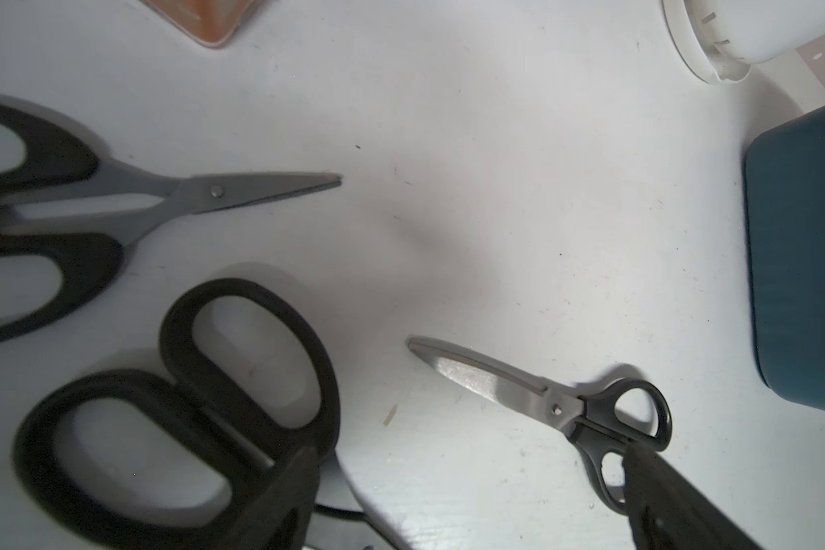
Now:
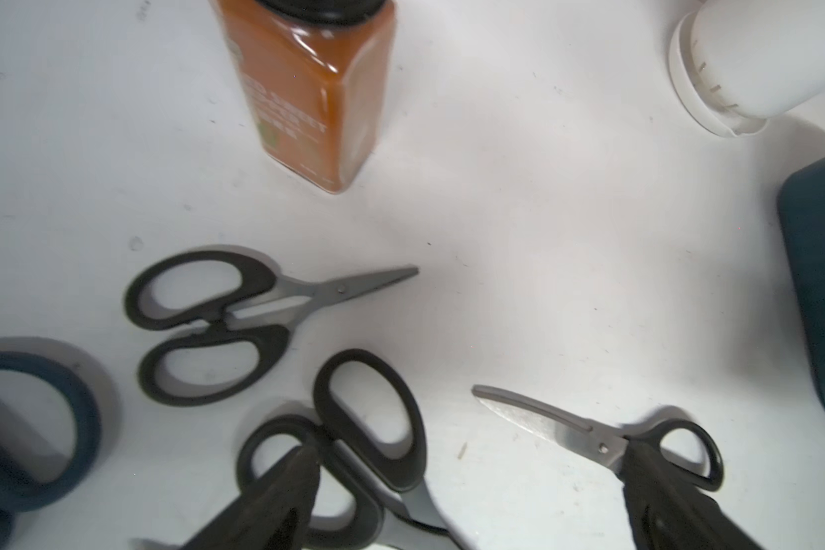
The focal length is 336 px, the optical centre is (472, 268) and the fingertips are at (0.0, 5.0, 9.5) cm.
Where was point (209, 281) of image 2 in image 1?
out of view
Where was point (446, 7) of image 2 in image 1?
out of view
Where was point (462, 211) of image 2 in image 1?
[408, 111]
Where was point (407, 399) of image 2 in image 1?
[314, 351]
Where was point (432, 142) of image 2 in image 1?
[370, 7]
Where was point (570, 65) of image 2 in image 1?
out of view
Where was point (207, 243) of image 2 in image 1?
out of view
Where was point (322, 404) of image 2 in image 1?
[178, 356]
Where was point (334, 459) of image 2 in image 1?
[193, 431]
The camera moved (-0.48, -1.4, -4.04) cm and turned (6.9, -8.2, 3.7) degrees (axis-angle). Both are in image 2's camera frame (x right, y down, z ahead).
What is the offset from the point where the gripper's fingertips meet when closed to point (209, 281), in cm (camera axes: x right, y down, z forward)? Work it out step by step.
Match in image 1: out of view, so can't triangulate
Depth ≈ 14.8 cm
Right of the camera = (x - centre x) · depth / focal length = (209 - 472) · 14.8 / 336 = -11.6 cm
Down from the camera = (y - centre y) · depth / focal length = (281 - 268) · 14.8 / 336 = 0.6 cm
From the fingertips = (right, down, depth) - fingertips = (-11.6, 0.6, 14.8) - (0.0, 5.0, 9.5) = (-11.6, -4.4, 5.3) cm
If I closed now, would that point be between the fingertips? no
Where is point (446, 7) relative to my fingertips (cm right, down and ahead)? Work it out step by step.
Match in image 1: out of view, so can't triangulate
Depth ≈ 22.9 cm
Right of the camera ≈ -1.7 cm
Down from the camera ≈ -16.7 cm
From the fingertips = (right, down, depth) - fingertips = (-1.7, -16.7, 22.9) - (0.0, 5.0, 9.5) = (-1.7, -21.7, 13.4) cm
If I closed now, would that point be between the fingertips? no
